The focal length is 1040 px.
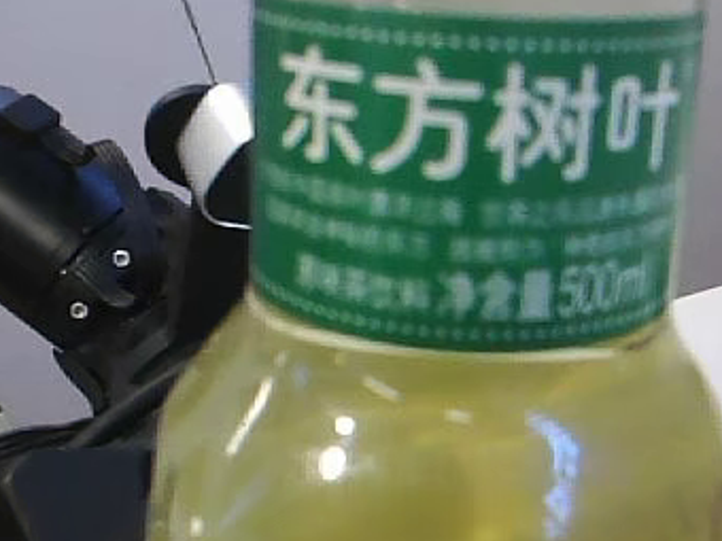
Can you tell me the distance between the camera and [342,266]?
8.4cm

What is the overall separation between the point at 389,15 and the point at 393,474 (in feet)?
0.115

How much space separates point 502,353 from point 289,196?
22 millimetres

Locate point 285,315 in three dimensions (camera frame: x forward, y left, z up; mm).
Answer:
(89, 6, -4)

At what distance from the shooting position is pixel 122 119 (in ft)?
3.794

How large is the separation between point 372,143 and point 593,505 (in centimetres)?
3.4

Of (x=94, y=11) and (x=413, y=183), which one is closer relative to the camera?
(x=413, y=183)

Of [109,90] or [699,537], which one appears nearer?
[699,537]

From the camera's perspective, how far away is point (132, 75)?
113.8 cm

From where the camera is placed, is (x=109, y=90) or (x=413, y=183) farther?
(x=109, y=90)

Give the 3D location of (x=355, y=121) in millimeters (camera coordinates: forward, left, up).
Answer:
(80, 0, 11)

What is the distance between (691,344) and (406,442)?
724 millimetres

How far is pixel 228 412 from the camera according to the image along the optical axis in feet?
0.300

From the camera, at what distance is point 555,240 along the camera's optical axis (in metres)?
0.081

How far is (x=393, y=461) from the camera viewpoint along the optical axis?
8.2 cm

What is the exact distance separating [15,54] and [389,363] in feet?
3.672

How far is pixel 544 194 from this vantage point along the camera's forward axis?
79 millimetres

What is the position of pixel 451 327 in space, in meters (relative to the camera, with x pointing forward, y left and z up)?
(0.082, -0.007, -0.005)

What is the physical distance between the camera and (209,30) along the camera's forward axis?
1123 millimetres

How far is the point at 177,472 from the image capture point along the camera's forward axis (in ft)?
0.312

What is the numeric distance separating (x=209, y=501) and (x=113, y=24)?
1.088 m
